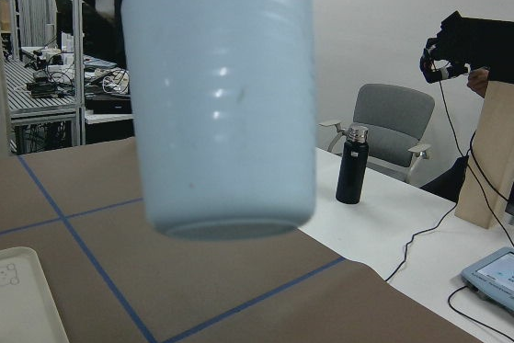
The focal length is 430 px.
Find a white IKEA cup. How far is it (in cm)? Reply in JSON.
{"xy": [218, 32], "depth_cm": 14.3}
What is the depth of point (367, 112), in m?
2.587
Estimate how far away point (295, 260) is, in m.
0.787
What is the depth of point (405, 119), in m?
2.415
